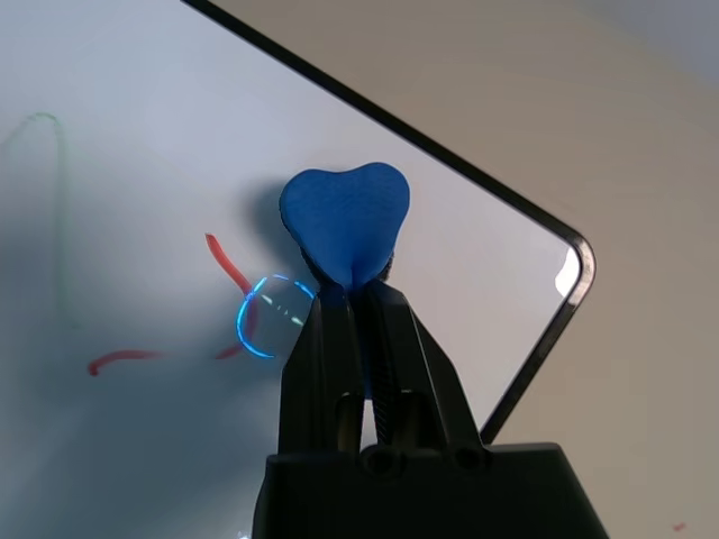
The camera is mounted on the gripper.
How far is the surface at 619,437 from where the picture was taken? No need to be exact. 8 inches
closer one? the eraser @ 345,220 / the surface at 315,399 the surface at 315,399
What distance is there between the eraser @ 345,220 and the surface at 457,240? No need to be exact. 3 inches
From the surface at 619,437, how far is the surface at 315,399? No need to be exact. 7 inches
